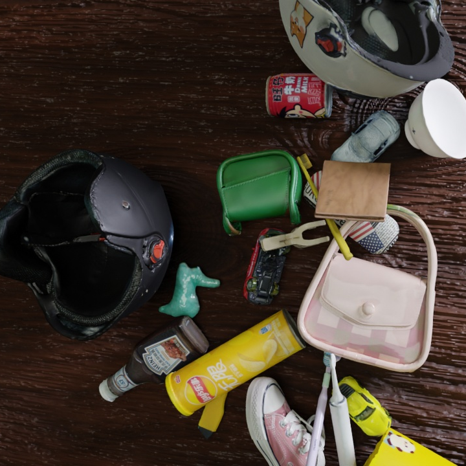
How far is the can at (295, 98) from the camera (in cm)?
90.3
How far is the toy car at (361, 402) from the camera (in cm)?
90.9
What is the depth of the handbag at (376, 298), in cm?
86.6
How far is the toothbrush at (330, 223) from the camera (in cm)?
86.9
